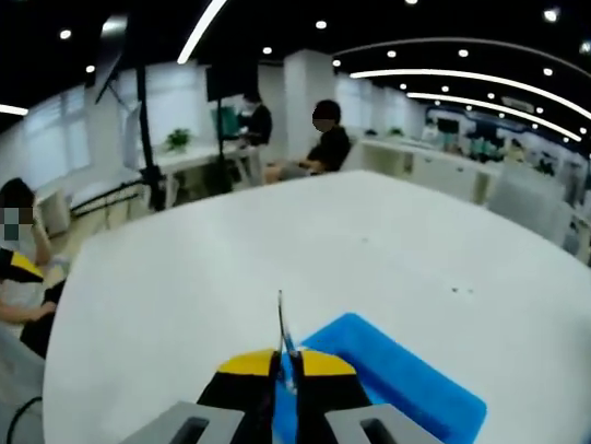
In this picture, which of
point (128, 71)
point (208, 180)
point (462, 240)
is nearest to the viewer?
point (462, 240)

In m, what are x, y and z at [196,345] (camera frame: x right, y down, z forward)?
(-0.114, 0.141, 0.222)

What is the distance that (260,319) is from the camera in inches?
10.41

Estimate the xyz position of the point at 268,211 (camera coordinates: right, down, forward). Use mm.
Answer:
(-69, -26, 584)

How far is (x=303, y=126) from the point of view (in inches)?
138.02

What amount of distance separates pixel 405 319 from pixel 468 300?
0.404 feet

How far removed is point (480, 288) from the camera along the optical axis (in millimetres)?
282

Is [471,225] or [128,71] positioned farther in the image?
[128,71]

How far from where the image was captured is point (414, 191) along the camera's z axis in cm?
74.1

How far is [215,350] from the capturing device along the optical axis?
0.713 ft

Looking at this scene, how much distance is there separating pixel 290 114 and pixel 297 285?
12.711 ft

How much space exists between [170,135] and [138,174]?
2379 mm

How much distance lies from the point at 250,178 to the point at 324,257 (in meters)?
1.948

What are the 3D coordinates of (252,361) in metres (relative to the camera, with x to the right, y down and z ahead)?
(-0.018, 0.059, 0.084)

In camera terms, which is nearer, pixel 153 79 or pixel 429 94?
pixel 153 79

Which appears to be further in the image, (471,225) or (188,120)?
(188,120)

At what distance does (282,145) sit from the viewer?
13.434 ft

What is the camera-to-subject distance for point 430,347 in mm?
207

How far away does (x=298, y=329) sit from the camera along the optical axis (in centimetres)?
24.9

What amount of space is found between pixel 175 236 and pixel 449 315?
1.771 feet

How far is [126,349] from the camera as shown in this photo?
196 mm

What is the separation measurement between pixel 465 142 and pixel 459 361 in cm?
417.0

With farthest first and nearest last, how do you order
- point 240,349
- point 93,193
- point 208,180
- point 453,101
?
point 453,101 → point 208,180 → point 93,193 → point 240,349
